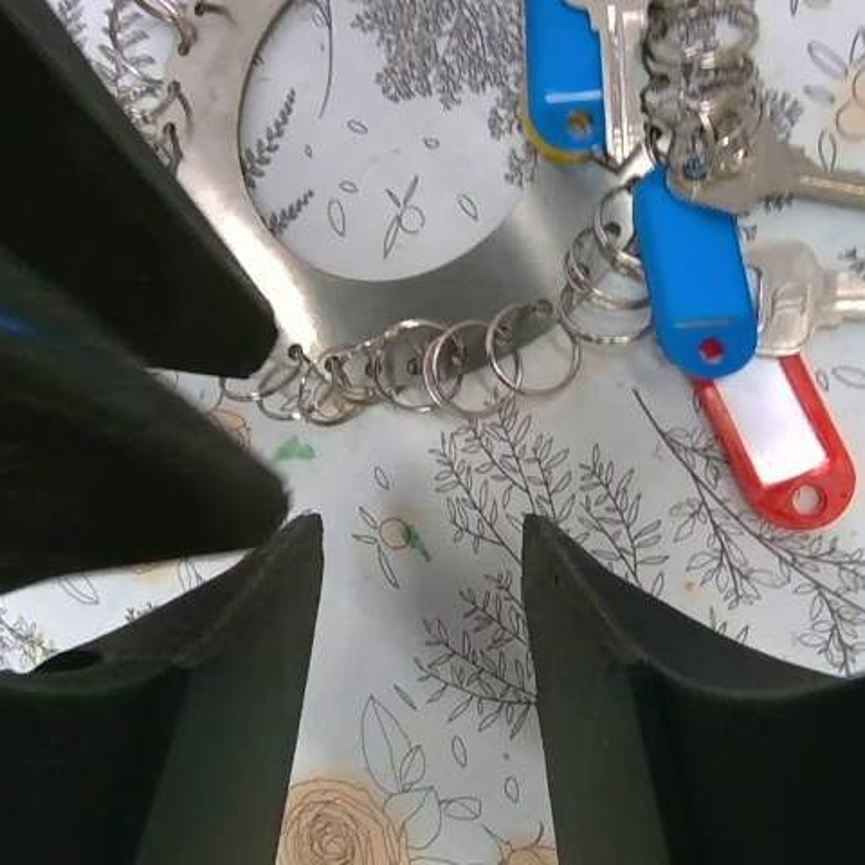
In the camera image, which side of the blue-headed key near column 687, row 242, left or right, is the one nearer the gripper?
left
If you push the blue-headed key near column 687, row 242 sideways from its right side, as seen from the camera, does it move away from the gripper or toward the gripper?
toward the gripper
